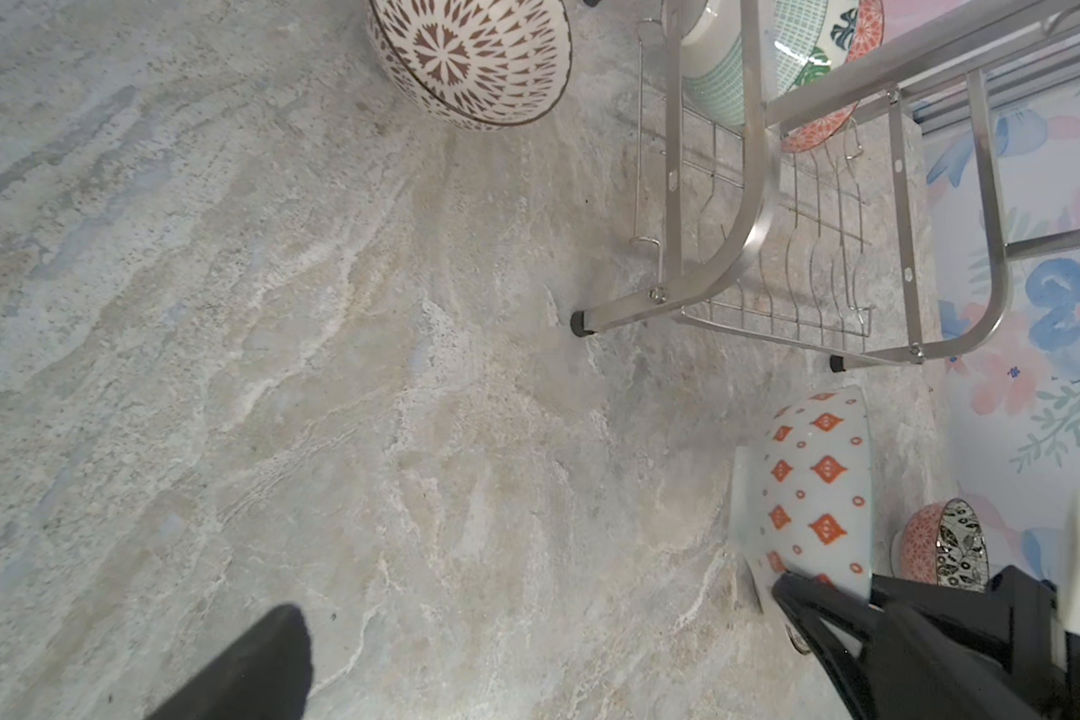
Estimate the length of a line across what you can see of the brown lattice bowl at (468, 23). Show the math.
True span ~ 10.4 cm
Edge pixels: (369, 14), (561, 1)
Span in the image = sqrt((561 - 369)**2 + (14 - 1)**2) = 192 px
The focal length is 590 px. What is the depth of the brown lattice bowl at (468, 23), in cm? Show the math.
Distance = focal length * true span / span in the image = 590 * 10.4 / 192 = 32.0 cm
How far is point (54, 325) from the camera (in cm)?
22.1
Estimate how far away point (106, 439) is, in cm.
22.6
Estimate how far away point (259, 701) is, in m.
0.076
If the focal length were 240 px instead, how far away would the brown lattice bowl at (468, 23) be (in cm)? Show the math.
Distance = focal length * true span / span in the image = 240 * 10.4 / 192 = 13.0 cm
